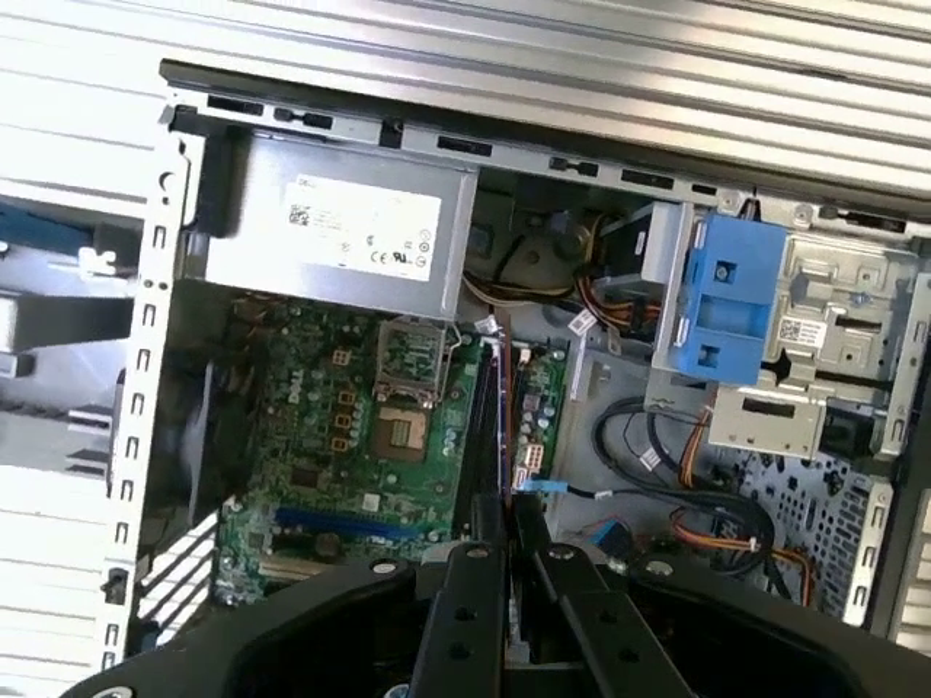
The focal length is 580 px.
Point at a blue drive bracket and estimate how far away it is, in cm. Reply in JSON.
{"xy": [735, 258], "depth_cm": 28.6}
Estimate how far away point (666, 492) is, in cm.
43.8
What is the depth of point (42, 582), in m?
0.459
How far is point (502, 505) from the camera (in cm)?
16.3
